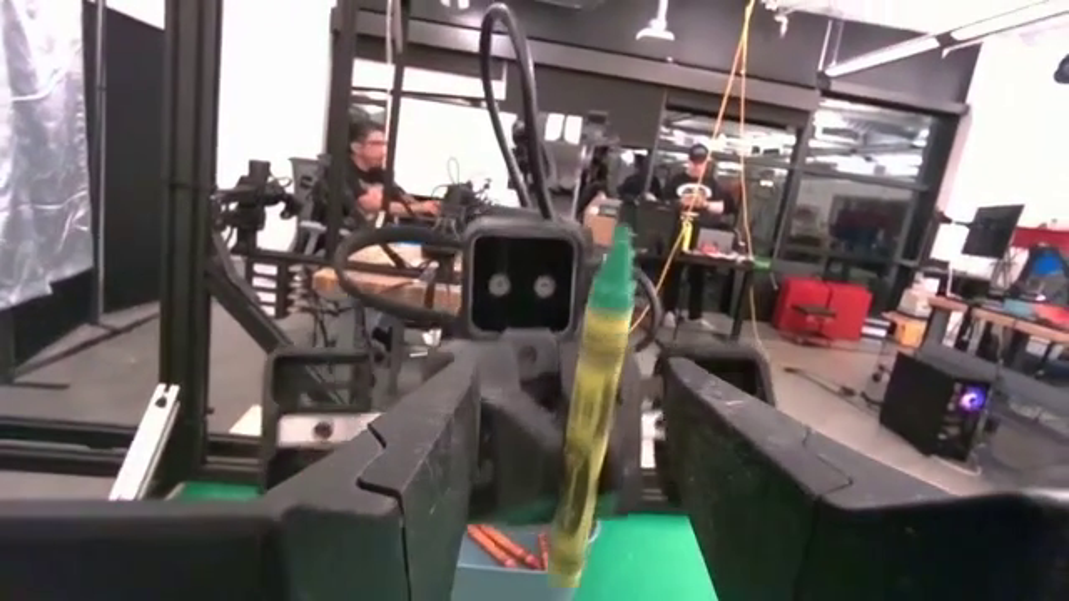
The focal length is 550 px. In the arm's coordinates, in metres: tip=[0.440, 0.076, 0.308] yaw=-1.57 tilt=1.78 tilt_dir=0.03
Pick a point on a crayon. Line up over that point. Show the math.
Crayon: at (595, 384)
Spot straight below the gripper: (580, 410)
Offset right in the picture ≈ 0.001 m
Offset up in the picture ≈ -0.005 m, after correcting for the viewing angle (in raw pixels, the point is above the landing spot)
Picture right, in the arm's axes = (cos(yaw), sin(yaw)) = (cos(-1.57), sin(-1.57)) = (0.001, -1.000)
Picture up, in the arm's axes = (-sin(yaw), cos(yaw)) = (1.000, 0.001)
Move = offset right × picture right + offset up × picture up = 0.001 × (0.001, -1.000) + (-0.005) × (1.000, 0.001) = (-0.005, -0.001) m
New position = tip + move = (0.440, 0.076) + (-0.005, -0.001) = (0.435, 0.075) m
Distance to move = √((-0.005)² + (-0.001)²) = 0.005 m
Lined up before moving (within 0.02 m)? 0.005 < 0.02, so yes
